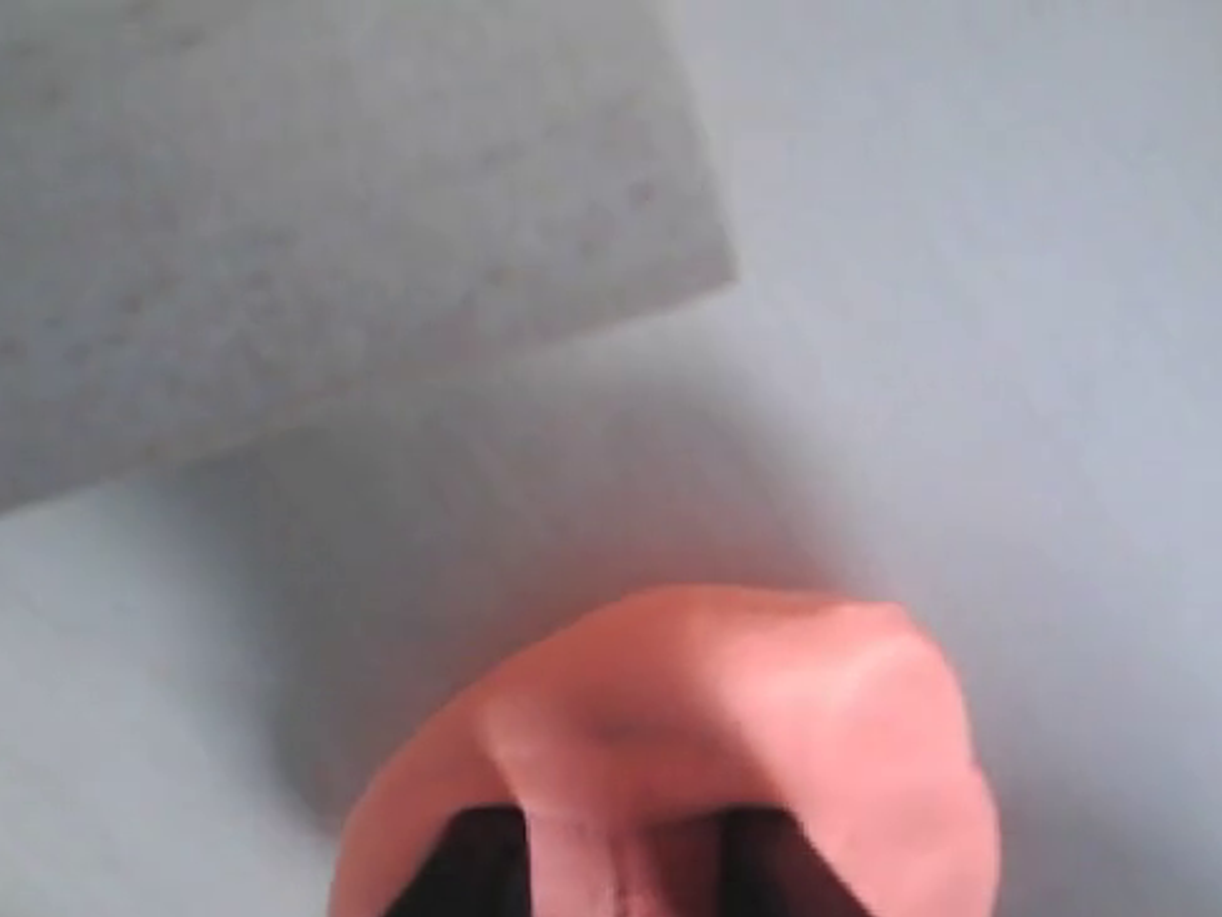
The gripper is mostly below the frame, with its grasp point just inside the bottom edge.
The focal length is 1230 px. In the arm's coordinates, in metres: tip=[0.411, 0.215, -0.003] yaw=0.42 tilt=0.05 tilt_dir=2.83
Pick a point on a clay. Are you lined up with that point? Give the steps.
Clay: pixel (822, 727)
Spot straight below the gripper: (632, 900)
Gap right in the picture ≈ 0.016 m
Gap up in the picture ≈ 0.019 m
Picture right, in the arm's axes = (cos(yaw), sin(yaw)) = (cos(0.42), sin(0.42)) = (0.913, 0.408)
Picture up, in the arm's axes = (-sin(yaw), cos(yaw)) = (-0.408, 0.913)
Move = gap right · picture right + gap up · picture up = 0.016 · (0.913, 0.408) + 0.019 · (-0.408, 0.913) = (0.007, 0.024) m
Goal = tip + move = (0.411, 0.215) + (0.007, 0.024) = (0.418, 0.239) m
Distance to move = √(0.007² + 0.024²) = 0.025 m
Lined up (within 0.02 m)? 0.025 ≥ 0.02, so no
